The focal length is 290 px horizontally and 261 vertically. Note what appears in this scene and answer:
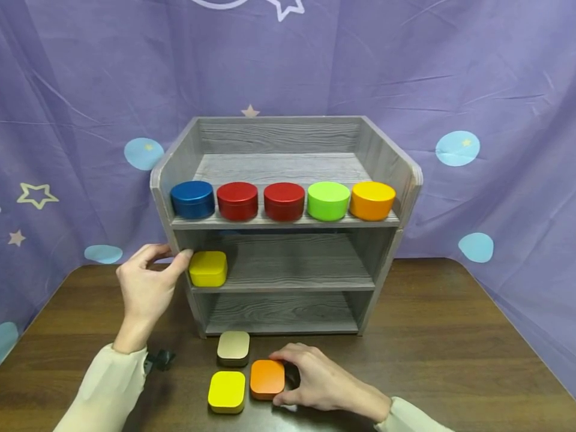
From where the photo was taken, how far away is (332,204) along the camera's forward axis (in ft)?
1.22

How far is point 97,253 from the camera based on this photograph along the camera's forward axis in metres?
0.68

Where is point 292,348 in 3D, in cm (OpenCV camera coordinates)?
(0.6, 24.3, 47.3)

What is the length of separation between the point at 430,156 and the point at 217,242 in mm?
471

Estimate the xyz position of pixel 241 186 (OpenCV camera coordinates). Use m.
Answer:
(-0.060, -0.043, 0.372)

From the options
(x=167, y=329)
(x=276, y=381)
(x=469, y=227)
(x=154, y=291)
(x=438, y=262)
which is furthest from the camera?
(x=438, y=262)

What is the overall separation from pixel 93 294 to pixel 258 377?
443 millimetres

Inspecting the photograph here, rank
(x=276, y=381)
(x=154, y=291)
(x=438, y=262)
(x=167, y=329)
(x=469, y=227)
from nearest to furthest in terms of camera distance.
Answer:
(x=154, y=291), (x=276, y=381), (x=167, y=329), (x=469, y=227), (x=438, y=262)

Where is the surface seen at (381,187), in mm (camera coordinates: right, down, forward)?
(119, -40, 373)

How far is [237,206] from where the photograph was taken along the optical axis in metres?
0.36

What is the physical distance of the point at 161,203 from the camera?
1.101 feet

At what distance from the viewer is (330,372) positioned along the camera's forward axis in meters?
0.42

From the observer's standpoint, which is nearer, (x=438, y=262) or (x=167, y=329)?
(x=167, y=329)

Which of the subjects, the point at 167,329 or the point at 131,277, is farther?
the point at 167,329

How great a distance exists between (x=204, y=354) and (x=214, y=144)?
44.6cm

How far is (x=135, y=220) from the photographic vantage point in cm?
64.1

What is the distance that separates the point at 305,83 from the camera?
52.8 cm

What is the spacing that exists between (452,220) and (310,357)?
46.7 cm

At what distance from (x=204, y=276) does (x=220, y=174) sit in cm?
18.8

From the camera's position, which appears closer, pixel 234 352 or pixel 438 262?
pixel 234 352

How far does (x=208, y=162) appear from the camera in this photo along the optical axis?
1.719 feet

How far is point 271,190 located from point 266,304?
339 millimetres

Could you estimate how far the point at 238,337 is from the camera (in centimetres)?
52.0
